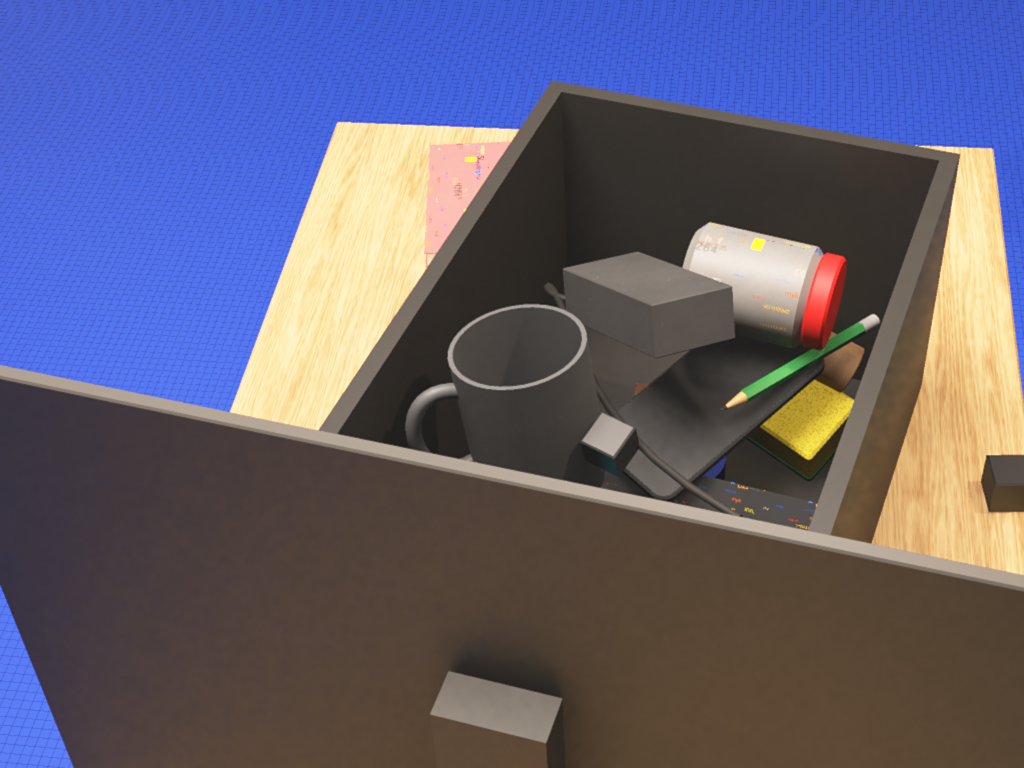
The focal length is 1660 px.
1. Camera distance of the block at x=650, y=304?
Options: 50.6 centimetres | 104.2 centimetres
104.2 centimetres
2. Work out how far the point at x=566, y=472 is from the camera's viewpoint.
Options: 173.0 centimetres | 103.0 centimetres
103.0 centimetres
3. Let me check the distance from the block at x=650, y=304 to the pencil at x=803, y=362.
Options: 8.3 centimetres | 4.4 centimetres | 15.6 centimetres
15.6 centimetres
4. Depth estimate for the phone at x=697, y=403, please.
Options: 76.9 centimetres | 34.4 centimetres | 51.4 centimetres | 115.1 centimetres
115.1 centimetres
